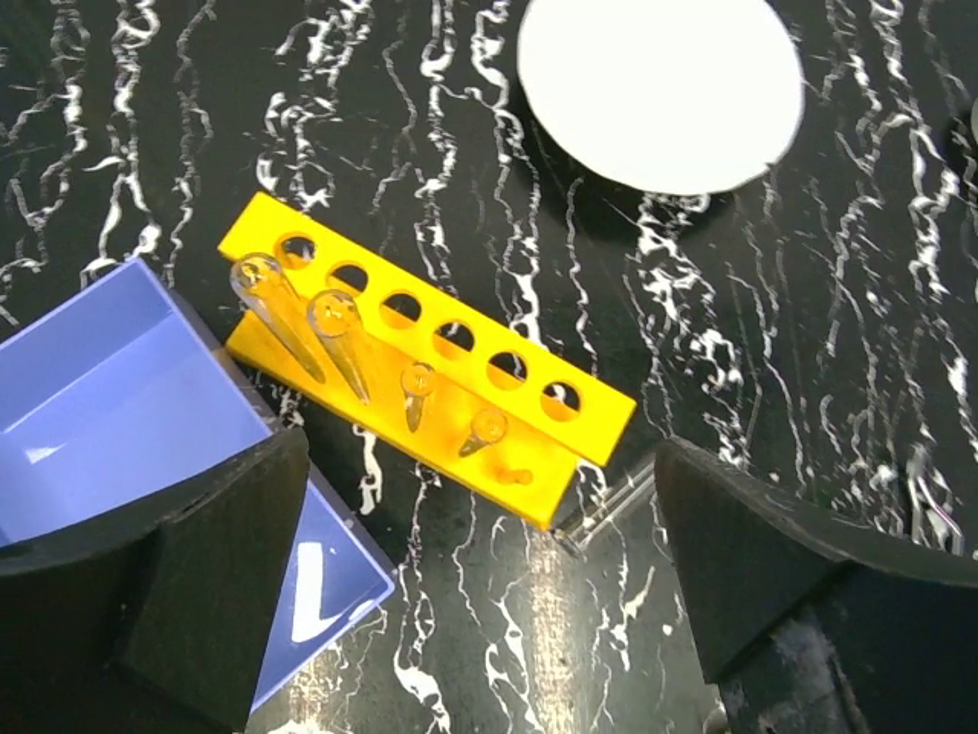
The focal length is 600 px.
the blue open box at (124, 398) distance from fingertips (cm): 31.4
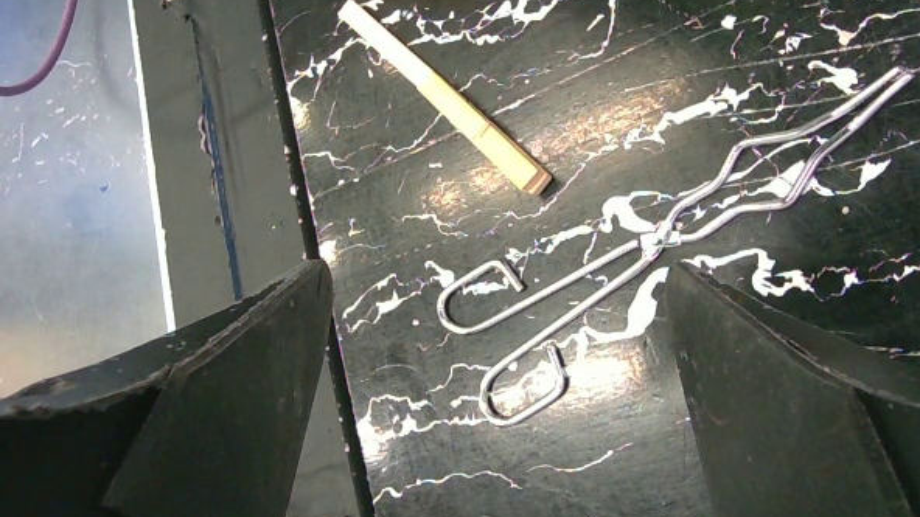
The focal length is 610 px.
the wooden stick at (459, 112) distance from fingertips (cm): 18.1
